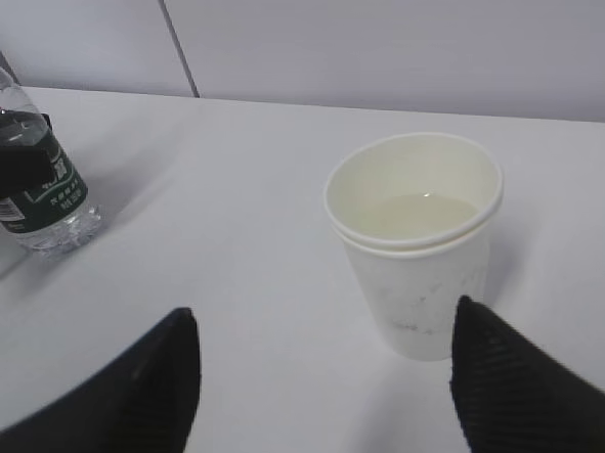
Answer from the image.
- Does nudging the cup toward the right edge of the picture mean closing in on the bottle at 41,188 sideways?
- No
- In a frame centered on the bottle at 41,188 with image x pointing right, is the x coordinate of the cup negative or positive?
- Positive
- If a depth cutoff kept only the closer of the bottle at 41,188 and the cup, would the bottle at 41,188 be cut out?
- Yes
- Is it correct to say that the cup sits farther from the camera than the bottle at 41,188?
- No
